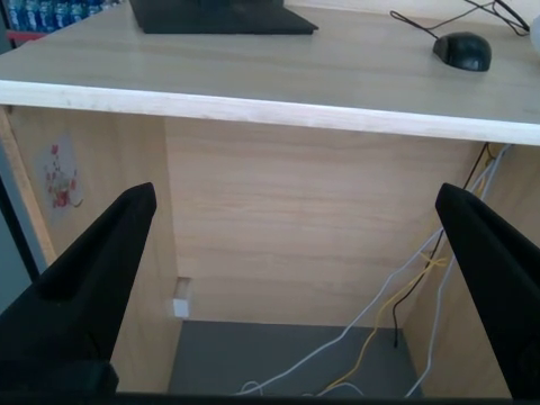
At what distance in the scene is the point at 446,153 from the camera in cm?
84.3

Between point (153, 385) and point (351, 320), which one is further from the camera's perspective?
point (351, 320)

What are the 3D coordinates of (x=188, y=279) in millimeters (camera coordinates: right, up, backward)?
(-239, -225, -1060)

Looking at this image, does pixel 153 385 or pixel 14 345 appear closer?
pixel 14 345

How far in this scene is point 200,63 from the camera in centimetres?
33.1

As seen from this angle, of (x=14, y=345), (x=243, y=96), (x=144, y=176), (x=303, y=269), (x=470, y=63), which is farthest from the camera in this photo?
(x=303, y=269)

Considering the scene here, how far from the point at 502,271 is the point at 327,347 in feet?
3.730

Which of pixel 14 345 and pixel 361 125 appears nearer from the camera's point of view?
pixel 14 345

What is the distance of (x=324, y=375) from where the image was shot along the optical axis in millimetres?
1085

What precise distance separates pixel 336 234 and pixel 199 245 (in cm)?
36.7

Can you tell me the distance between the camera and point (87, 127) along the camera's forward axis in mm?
425

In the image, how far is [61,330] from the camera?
0.072 meters

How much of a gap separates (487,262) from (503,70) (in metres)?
0.415

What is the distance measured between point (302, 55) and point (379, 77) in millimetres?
88

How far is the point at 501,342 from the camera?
96mm

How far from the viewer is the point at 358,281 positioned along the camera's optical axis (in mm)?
1091

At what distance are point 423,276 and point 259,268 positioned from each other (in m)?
0.478

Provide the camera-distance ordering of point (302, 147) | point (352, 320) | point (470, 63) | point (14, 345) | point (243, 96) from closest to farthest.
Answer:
point (14, 345), point (243, 96), point (470, 63), point (302, 147), point (352, 320)

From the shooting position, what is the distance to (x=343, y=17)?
0.588 meters

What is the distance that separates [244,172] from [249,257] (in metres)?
0.275

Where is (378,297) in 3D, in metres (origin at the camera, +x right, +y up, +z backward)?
(0.327, -0.291, -1.113)

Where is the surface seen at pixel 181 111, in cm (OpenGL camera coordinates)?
(-6.3, 6.3, -25.9)

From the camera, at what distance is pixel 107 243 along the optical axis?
9.9cm
